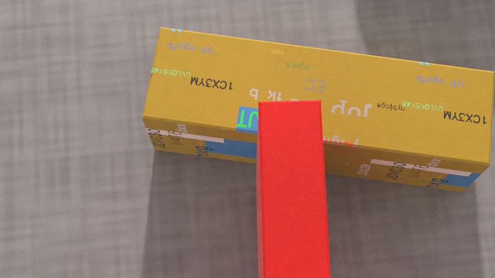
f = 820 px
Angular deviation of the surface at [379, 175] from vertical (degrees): 0
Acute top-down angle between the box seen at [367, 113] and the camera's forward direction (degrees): 81
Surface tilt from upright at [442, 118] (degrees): 90
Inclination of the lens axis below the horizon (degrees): 73
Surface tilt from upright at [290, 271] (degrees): 90
